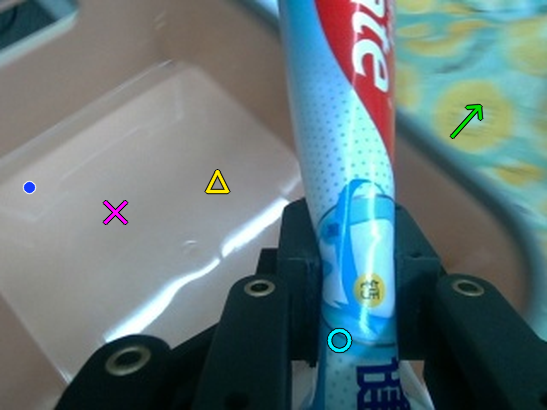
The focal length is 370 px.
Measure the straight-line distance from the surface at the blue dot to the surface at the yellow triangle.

11.5 cm

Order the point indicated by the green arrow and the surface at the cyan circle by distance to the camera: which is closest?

The surface at the cyan circle

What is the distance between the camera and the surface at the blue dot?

24.3 cm

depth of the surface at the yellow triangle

24.0 cm

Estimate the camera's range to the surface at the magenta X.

23.5 cm

